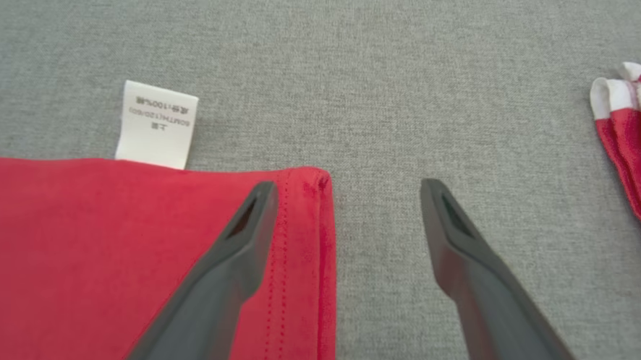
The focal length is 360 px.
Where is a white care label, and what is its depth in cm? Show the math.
Pixel: (159, 110)
Edge pixels: (150, 163), (162, 88)
Apparent size = √((162 - 150)² + (163 - 88)²) = 76 px
Real size ≈ 3.1 cm
Depth = focal length · real size / apparent size = 360 · 3.1 / 76 = 14.7 cm
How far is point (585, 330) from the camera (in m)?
0.131
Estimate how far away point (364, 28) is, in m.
0.194
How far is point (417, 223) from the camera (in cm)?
14.5
